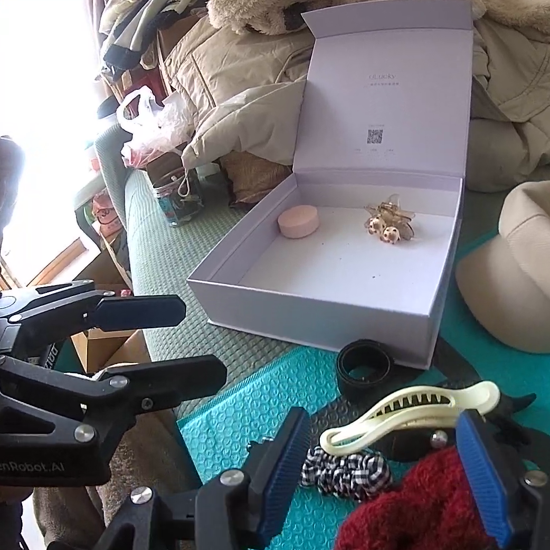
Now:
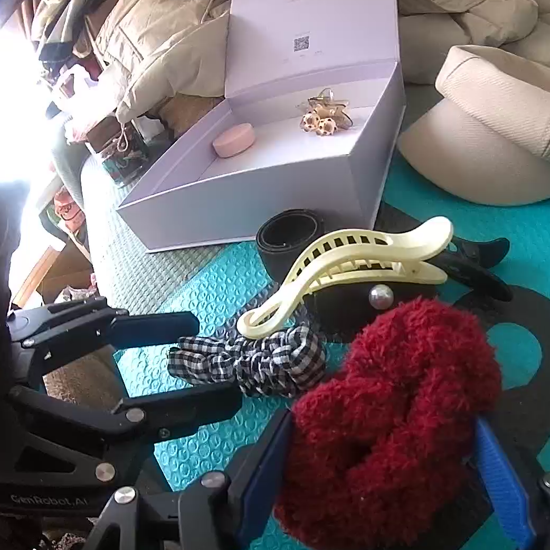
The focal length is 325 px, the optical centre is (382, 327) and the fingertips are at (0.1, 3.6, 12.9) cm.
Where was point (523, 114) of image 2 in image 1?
out of view
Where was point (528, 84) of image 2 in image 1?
out of view
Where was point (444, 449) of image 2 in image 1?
[458, 543]
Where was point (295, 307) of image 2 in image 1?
[374, 442]
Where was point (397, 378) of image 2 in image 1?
[435, 496]
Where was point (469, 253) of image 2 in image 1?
[505, 406]
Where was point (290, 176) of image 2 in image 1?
[373, 317]
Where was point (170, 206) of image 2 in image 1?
[246, 299]
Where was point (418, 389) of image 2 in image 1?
[445, 504]
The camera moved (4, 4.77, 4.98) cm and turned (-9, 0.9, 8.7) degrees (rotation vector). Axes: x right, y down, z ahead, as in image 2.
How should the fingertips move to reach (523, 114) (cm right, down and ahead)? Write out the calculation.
Same point in image 1: out of view, so can't triangulate
Depth ≈ 15.5 cm
Right of the camera ≈ 8.7 cm
Down from the camera ≈ -13.2 cm
From the fingertips = (right, down, depth) - fingertips = (8.7, -13.2, 15.5) - (0.1, 3.6, 12.9) = (8.6, -16.8, 2.6) cm
Between the fingers? no
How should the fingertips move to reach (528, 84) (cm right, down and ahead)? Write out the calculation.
Same point in image 1: out of view, so can't triangulate
Depth ≈ 14.5 cm
Right of the camera ≈ 9.1 cm
Down from the camera ≈ -15.3 cm
From the fingertips = (right, down, depth) - fingertips = (9.1, -15.3, 14.5) - (0.1, 3.6, 12.9) = (9.0, -18.9, 1.6) cm
Between the fingers? no
